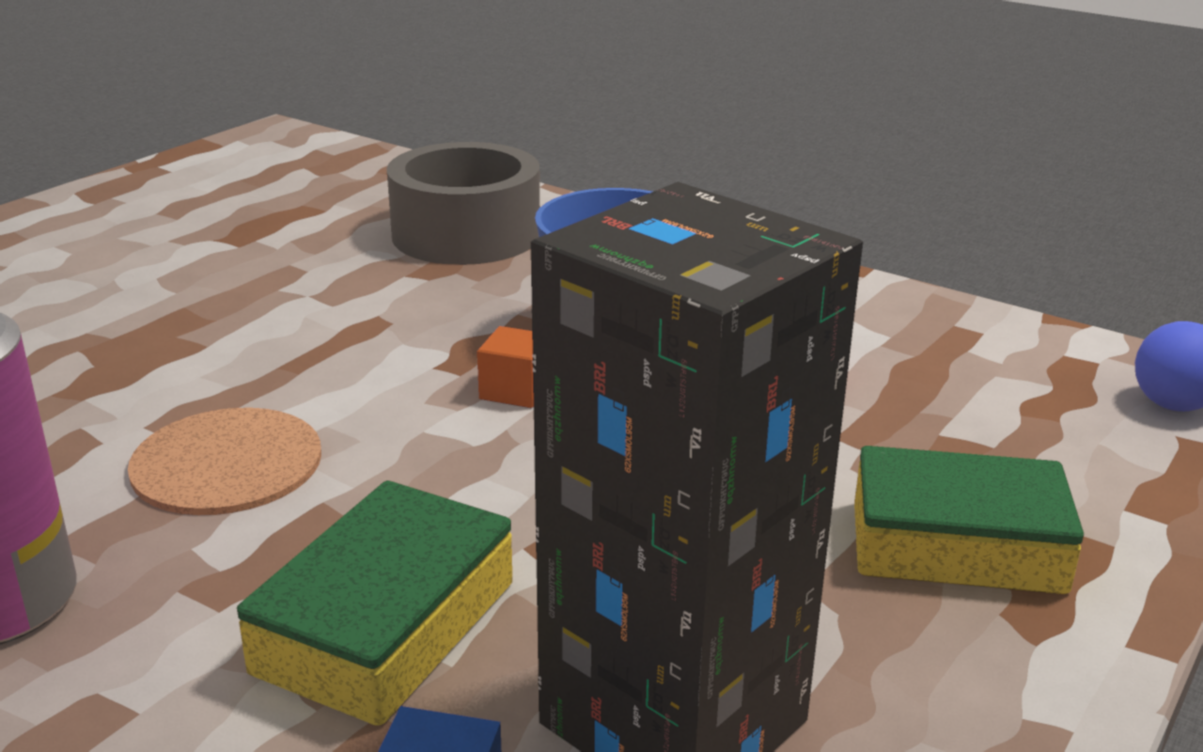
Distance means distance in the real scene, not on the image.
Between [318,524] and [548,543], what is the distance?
18.7 centimetres

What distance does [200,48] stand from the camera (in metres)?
4.11

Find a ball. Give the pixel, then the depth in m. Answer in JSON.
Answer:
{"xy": [1172, 366], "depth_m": 0.651}

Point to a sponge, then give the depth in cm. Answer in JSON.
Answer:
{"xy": [377, 600], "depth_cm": 48.1}

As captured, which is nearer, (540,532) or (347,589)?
(540,532)

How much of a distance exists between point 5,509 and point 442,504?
0.541 feet

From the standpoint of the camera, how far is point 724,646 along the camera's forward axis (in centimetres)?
40.4

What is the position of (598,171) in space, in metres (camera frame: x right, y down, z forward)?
(-0.008, -0.498, 3.161)

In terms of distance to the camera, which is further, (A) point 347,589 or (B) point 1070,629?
(B) point 1070,629

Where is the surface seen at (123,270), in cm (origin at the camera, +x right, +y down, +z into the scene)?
(-30.1, -6.7, 81.7)

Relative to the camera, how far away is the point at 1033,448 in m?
0.64

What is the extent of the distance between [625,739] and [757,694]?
47mm

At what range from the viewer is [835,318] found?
0.39 meters

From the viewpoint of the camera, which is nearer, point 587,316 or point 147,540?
point 587,316

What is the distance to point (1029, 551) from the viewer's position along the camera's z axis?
53.2 centimetres

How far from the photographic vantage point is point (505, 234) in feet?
2.72

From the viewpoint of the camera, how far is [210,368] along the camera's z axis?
706 millimetres

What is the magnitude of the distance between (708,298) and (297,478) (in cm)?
31.7

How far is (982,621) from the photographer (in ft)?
1.72
